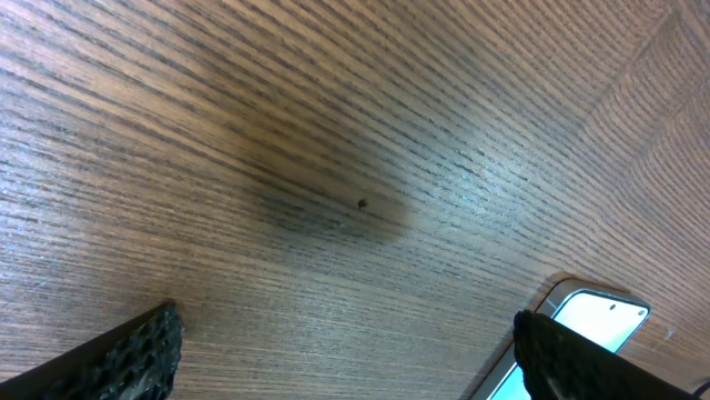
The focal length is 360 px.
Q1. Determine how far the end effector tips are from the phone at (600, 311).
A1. roughly 13.1 centimetres

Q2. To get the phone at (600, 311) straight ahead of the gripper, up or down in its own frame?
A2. down

